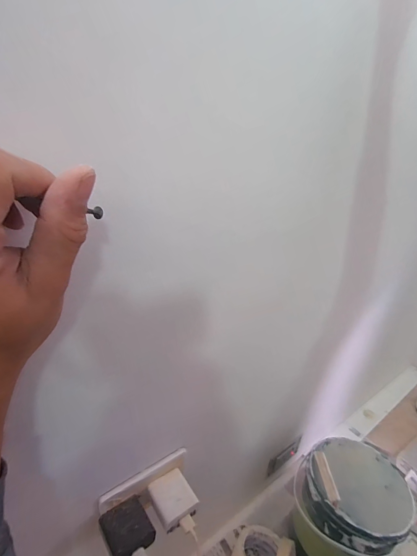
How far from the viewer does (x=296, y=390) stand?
55.9cm

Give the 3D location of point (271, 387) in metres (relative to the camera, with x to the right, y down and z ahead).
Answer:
(0.112, 0.194, 0.503)

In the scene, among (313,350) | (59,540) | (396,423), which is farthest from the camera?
(396,423)

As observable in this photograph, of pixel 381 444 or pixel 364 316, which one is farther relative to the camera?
pixel 381 444

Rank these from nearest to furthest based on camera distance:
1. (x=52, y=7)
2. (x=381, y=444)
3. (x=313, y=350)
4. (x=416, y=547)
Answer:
(x=52, y=7) → (x=313, y=350) → (x=416, y=547) → (x=381, y=444)

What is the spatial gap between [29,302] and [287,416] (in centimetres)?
57.7

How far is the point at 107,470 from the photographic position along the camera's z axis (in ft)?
1.076

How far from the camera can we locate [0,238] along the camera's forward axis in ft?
0.402

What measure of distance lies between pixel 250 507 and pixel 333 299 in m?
0.510

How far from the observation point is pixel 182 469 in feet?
1.310

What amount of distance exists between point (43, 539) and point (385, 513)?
61.7 cm

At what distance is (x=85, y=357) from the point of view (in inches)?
9.95

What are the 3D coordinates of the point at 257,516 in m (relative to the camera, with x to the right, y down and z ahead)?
(0.108, 0.527, 0.611)

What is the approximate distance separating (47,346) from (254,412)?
377mm

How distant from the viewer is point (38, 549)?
30.5cm

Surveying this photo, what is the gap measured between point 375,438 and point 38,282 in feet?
3.415

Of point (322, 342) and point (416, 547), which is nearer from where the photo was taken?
point (322, 342)

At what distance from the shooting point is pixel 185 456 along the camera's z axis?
1.316 feet

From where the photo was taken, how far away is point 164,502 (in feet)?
1.143

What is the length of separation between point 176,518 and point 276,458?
0.397m

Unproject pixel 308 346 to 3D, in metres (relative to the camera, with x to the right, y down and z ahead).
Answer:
(0.182, 0.128, 0.525)

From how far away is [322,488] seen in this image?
478 millimetres

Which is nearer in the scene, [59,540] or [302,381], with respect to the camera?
[59,540]
